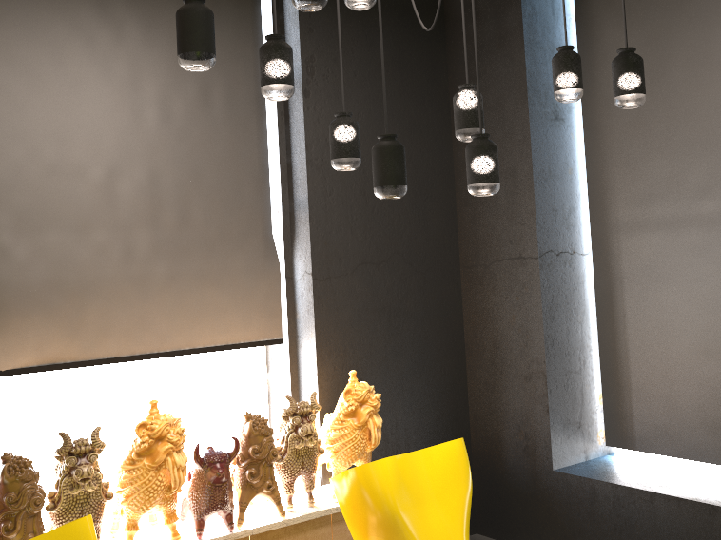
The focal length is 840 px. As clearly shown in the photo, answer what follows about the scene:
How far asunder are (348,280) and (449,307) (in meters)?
0.78

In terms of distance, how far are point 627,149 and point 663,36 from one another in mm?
658

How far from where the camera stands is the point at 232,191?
15.5ft

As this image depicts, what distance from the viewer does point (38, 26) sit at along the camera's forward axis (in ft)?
13.6

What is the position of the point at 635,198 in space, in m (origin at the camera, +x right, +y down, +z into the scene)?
(1.57, -0.41, 4.74)

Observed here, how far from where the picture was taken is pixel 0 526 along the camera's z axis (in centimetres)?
343

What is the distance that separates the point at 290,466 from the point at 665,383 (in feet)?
6.93

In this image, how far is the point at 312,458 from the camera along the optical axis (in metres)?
4.26

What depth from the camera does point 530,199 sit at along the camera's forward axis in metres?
4.84

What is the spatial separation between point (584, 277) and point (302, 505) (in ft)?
6.94

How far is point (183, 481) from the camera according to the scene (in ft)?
12.4

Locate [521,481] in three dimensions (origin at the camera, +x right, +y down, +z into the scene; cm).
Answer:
(95, 125, 503)

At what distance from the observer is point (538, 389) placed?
487cm

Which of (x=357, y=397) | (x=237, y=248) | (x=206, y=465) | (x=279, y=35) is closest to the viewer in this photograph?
(x=279, y=35)

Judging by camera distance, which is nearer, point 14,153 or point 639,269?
point 14,153

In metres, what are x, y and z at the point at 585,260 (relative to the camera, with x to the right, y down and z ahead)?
(1.36, -0.06, 5.04)

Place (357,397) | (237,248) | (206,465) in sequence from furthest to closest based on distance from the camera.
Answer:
(237,248) → (357,397) → (206,465)

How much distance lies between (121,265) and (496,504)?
8.74 ft

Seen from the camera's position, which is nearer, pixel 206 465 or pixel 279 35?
pixel 279 35

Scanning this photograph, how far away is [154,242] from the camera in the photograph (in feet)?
14.6

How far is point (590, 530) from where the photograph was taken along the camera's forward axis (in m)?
4.62

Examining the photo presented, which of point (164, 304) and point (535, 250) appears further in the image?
point (535, 250)

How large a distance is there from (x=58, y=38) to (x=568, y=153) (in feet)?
9.54
